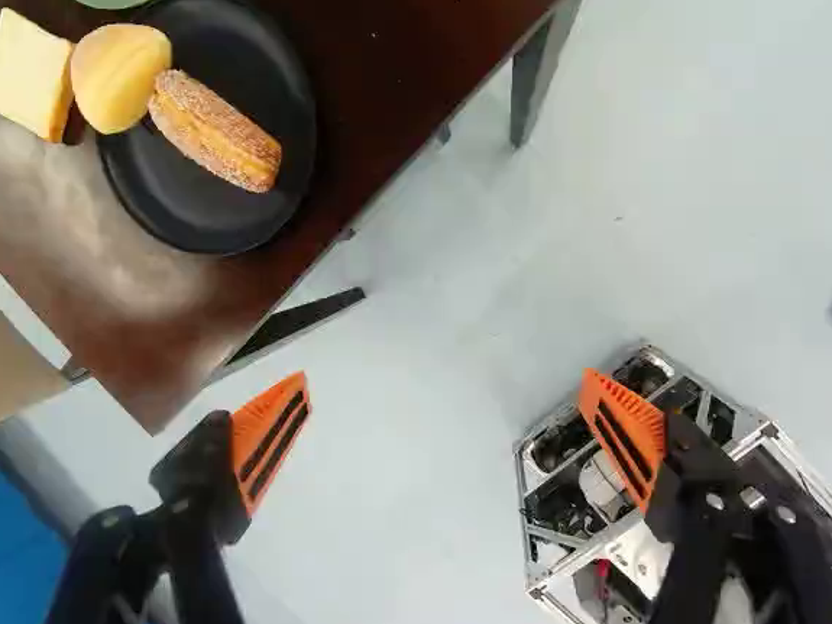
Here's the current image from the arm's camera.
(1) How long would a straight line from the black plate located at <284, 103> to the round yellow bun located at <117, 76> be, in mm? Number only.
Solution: 151
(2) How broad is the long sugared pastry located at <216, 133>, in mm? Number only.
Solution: 61
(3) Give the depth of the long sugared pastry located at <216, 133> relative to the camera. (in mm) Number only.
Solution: 310
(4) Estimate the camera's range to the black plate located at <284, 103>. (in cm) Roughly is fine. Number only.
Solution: 34
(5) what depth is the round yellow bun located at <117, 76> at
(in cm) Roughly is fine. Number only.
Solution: 31
